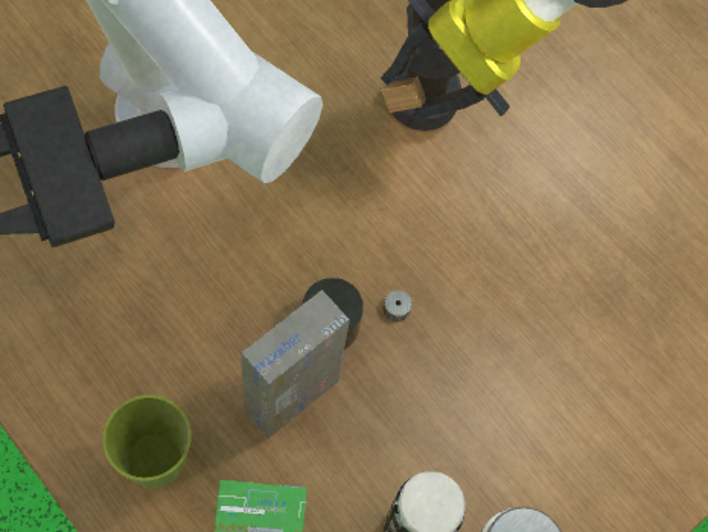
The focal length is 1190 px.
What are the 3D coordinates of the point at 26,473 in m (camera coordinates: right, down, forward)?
(-0.534, 0.338, 1.948)

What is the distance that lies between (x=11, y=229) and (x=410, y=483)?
0.41 metres

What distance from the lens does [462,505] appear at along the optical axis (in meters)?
1.05

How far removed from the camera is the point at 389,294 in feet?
4.09

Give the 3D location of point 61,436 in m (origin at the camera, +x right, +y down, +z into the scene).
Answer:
(-0.290, 0.169, 1.185)

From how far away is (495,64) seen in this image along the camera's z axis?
1.03 meters

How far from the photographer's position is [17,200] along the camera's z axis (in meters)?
1.28

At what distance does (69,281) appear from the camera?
49.16 inches

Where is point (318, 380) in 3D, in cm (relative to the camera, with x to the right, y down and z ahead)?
(-3.4, 11.1, 115.5)

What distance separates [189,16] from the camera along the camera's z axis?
96.8 cm

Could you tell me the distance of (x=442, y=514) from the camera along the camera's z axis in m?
1.05

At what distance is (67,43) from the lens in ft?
4.46

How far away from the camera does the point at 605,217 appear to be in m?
1.32
